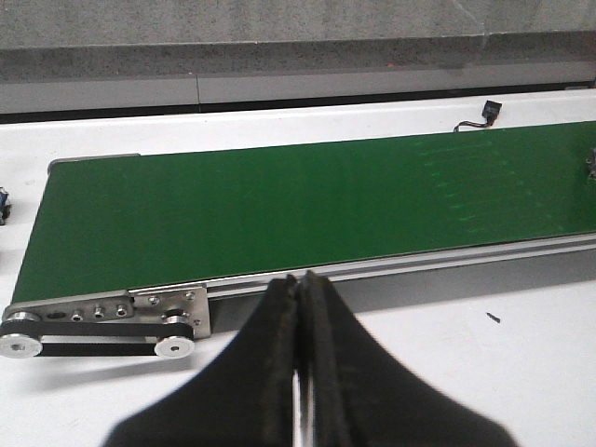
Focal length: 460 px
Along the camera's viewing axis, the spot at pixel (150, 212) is 37.0 cm out.
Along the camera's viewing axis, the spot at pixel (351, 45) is 56.8 cm out.
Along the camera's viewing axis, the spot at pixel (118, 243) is 34.5 cm out.
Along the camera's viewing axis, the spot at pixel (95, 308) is 31.3 cm out.
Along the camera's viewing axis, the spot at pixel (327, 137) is 57.5 cm out.
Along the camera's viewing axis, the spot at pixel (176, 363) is 35.3 cm out.
